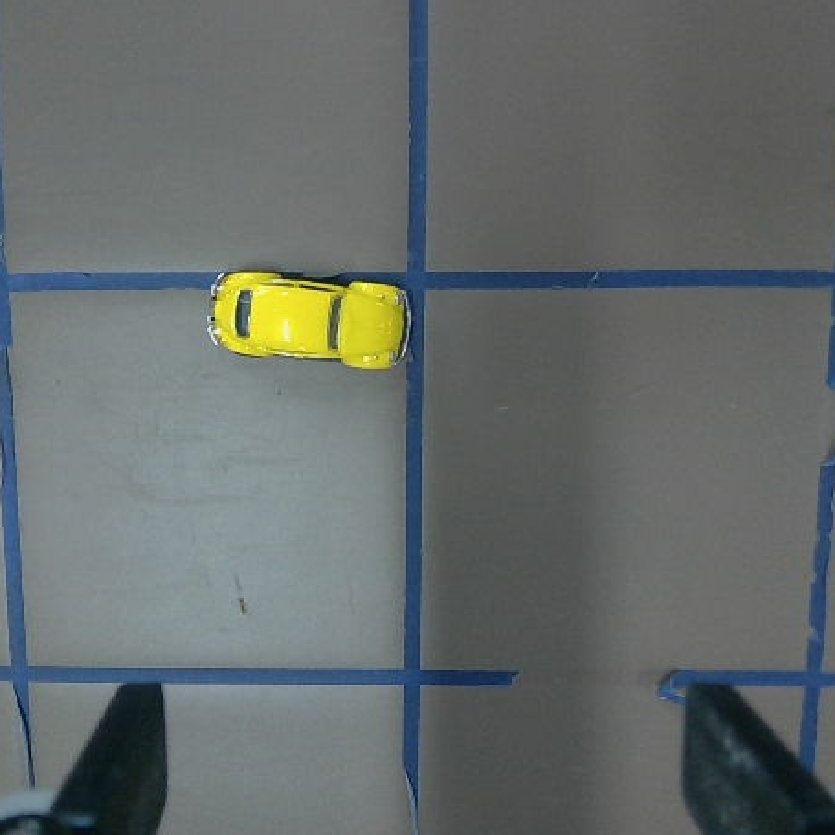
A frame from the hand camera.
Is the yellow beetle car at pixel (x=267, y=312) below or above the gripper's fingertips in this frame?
The yellow beetle car at pixel (x=267, y=312) appears above the gripper's fingertips in the frame.
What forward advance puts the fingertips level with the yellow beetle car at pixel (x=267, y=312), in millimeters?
It's 307 millimeters.
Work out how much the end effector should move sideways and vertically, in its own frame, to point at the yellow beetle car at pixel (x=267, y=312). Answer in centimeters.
The in-plane displacement from the gripper axis to the yellow beetle car at pixel (x=267, y=312) amounts to 6.0 centimeters to the left and 6.9 centimeters up.
